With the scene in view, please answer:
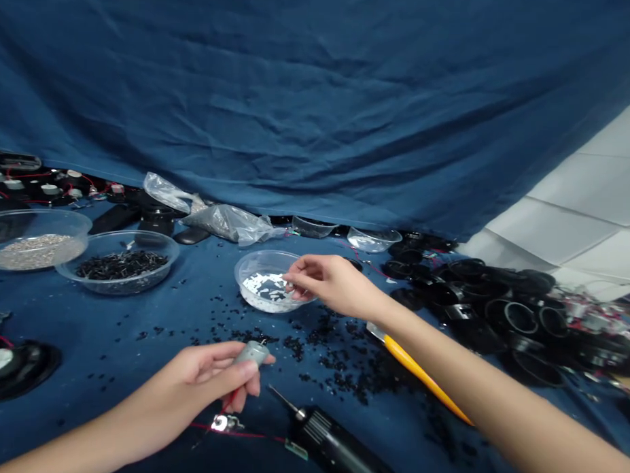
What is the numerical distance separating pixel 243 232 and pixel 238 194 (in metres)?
0.170

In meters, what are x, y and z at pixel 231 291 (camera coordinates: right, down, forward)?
(-0.134, 0.118, 0.333)

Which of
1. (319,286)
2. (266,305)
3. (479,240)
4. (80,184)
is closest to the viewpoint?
(319,286)

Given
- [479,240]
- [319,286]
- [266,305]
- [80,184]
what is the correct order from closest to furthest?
[319,286] → [266,305] → [80,184] → [479,240]

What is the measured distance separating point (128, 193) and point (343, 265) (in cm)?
56.6

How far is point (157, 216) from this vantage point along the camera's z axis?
0.394 m

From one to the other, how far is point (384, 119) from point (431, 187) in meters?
0.232

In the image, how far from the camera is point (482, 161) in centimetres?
52.9

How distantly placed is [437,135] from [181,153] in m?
0.536

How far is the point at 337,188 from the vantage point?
1.791 feet

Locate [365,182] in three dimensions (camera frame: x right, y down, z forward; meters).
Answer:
(0.113, -0.168, 0.537)

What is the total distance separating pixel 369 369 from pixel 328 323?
82 mm

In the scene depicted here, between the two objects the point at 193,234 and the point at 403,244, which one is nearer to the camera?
the point at 193,234

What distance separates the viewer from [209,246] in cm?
41.5

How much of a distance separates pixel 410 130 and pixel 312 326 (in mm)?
510

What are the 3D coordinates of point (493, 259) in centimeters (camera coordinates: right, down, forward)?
(47.1, 8.4, 68.1)

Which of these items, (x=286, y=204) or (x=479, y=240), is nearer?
(x=286, y=204)

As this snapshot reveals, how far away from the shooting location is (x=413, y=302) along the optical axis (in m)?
0.441

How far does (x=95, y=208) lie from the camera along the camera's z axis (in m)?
0.403

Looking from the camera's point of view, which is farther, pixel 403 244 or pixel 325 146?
pixel 403 244

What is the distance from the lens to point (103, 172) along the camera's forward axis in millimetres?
424

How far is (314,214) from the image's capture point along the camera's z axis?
567mm

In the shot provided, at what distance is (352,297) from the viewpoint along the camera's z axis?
23.0 cm
